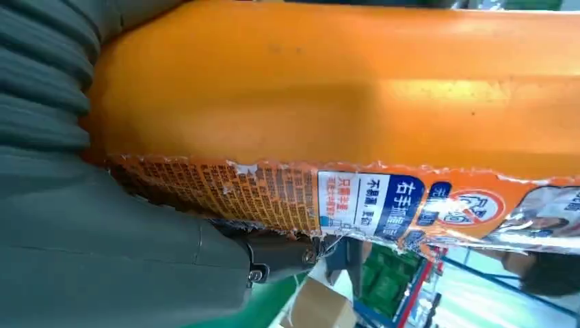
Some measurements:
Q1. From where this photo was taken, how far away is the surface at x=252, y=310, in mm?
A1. ~639 mm

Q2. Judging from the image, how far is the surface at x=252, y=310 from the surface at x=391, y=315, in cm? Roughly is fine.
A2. ~244 cm

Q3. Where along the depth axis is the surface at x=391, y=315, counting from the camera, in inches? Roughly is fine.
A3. ~103 in

